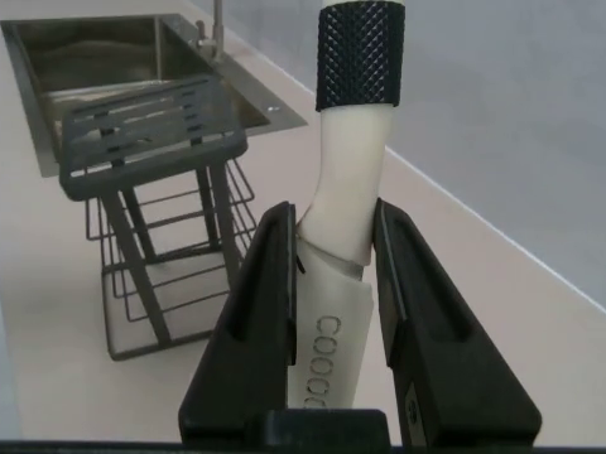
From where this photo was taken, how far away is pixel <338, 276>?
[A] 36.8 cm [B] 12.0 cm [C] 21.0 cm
B
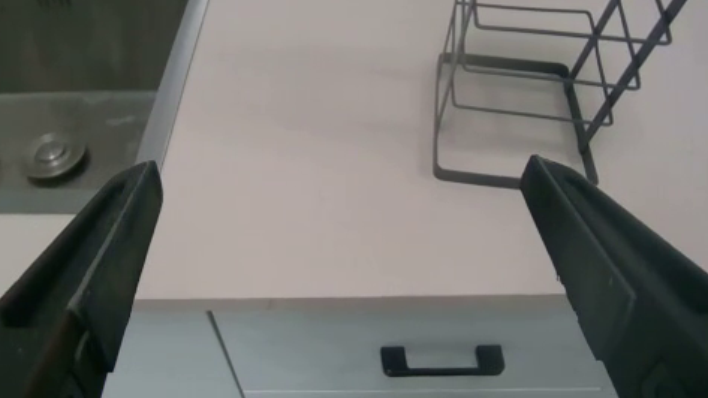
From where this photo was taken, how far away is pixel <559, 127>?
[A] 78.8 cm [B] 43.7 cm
B
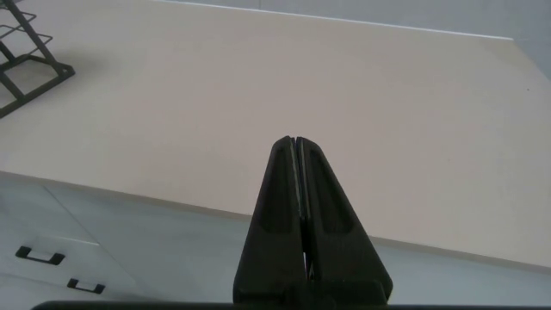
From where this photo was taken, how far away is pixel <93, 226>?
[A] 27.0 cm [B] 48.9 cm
B
